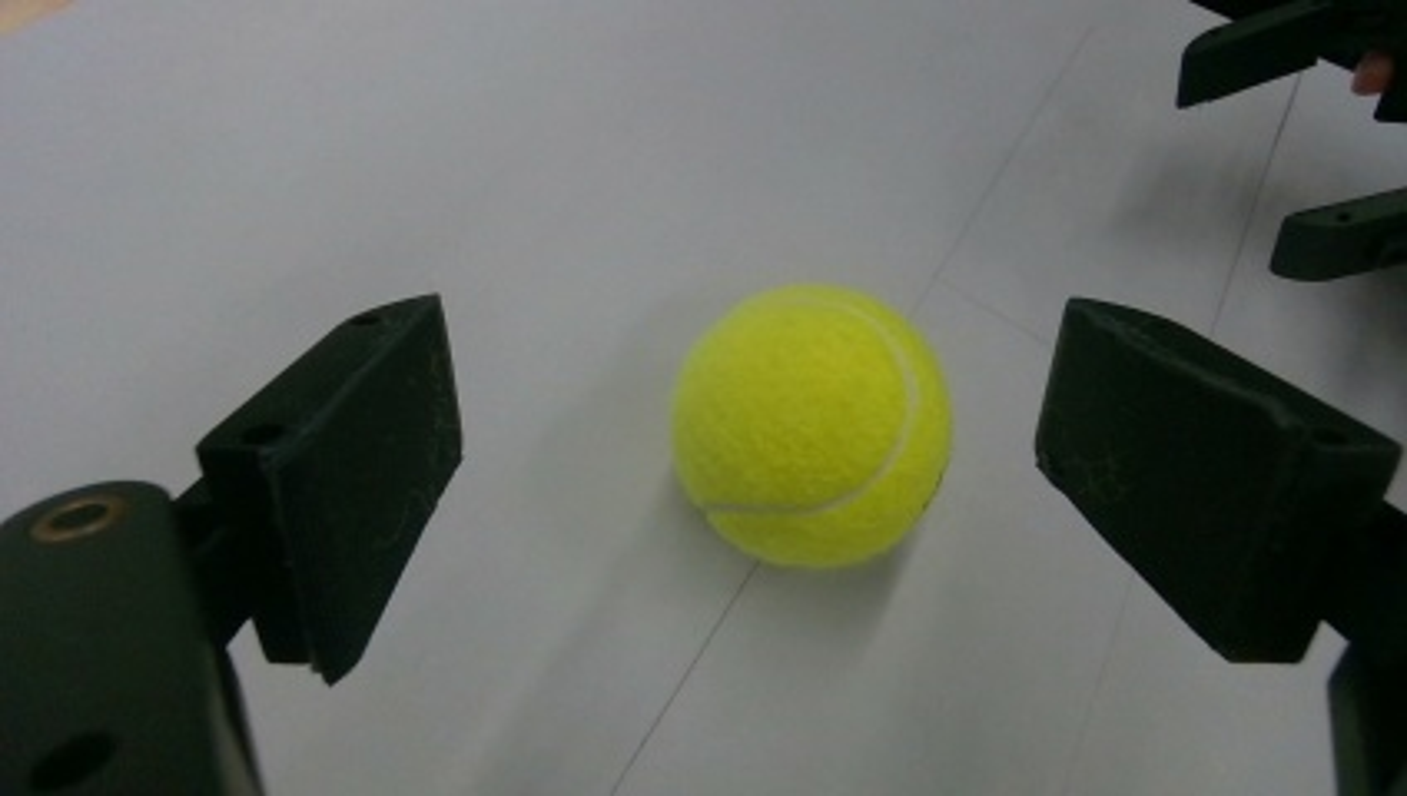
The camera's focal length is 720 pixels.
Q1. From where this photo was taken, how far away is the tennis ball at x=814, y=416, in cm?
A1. around 14.3 cm

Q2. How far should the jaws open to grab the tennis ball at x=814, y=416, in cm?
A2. around 6.0 cm

